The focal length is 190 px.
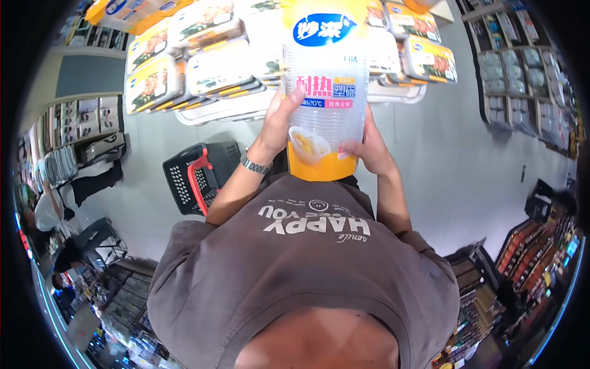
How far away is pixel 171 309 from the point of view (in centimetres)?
13.8

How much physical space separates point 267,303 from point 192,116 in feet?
2.472

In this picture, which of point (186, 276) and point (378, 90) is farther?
point (378, 90)

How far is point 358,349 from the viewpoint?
120 millimetres

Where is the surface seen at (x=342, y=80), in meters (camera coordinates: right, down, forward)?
(0.047, -0.128, 0.192)

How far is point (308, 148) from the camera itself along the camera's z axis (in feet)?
0.839

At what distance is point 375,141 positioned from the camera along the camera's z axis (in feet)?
0.907

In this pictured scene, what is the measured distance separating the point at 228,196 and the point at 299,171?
159mm

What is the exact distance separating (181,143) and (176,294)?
2043mm

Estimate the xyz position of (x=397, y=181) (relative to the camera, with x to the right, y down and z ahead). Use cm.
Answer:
(17.6, -1.4, 31.7)

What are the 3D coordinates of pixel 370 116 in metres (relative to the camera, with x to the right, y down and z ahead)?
(0.109, -0.117, 0.275)

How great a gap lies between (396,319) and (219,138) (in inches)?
67.67

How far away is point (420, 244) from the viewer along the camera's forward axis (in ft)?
0.982

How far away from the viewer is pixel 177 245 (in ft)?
0.888

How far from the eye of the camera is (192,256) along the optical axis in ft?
0.659

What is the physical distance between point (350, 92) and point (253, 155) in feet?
0.592

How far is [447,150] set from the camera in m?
1.785

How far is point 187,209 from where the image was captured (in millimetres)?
1202

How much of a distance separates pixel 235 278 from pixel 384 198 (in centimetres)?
31.3
